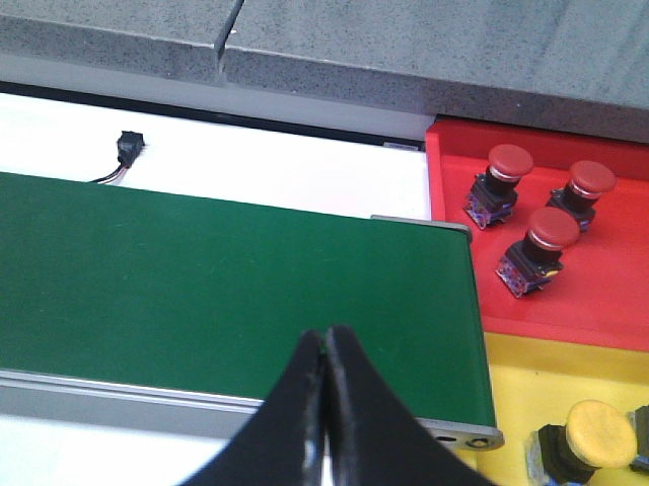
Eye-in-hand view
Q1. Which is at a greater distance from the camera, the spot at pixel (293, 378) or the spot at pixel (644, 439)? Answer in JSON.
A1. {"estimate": "spot at pixel (644, 439)"}

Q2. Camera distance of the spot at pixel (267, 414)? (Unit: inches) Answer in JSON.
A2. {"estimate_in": 3.1}

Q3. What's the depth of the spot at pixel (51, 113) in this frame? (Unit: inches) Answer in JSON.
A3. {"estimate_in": 20.7}

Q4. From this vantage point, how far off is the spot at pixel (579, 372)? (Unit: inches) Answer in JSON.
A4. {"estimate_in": 15.0}

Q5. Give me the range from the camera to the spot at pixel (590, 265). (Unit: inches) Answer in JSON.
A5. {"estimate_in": 17.9}

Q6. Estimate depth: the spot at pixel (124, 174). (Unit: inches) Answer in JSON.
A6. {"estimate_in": 18.8}

